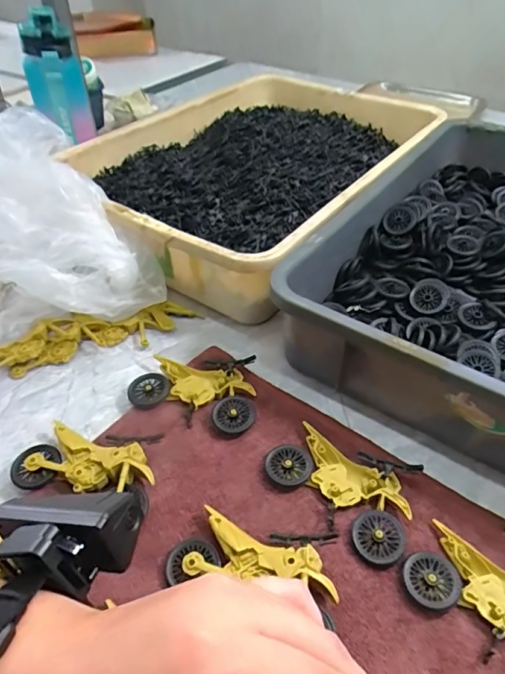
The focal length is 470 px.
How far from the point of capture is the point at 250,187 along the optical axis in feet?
2.065

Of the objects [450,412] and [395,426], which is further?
[395,426]

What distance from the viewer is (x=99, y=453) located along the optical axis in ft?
1.230

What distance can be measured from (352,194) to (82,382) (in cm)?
35.3

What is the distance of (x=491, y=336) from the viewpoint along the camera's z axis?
46.3cm

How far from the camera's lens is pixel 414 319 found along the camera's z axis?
490 millimetres

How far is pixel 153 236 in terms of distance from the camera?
0.492 meters

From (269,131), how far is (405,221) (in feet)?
0.913

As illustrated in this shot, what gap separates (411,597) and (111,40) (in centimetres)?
144.6

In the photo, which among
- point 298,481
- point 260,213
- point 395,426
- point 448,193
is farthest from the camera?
point 448,193

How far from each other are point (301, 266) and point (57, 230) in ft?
0.807

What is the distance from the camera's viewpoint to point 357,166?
0.671m

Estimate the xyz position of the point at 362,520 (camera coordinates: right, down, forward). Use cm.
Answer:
(8.0, 13.4, 34.0)

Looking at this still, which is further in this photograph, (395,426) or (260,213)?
(260,213)

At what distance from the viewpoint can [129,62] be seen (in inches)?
52.35

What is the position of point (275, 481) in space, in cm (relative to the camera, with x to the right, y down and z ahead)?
(1.8, 11.5, 37.1)

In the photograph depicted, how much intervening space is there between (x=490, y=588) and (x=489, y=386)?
13.4cm

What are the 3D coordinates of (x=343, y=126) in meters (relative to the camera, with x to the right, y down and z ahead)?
(0.151, -0.351, 0.789)

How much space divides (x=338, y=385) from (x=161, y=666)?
0.320 m

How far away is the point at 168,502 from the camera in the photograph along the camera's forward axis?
1.199 feet

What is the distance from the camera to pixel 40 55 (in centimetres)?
68.1

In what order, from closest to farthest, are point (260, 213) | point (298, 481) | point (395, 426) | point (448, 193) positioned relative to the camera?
point (298, 481)
point (395, 426)
point (260, 213)
point (448, 193)
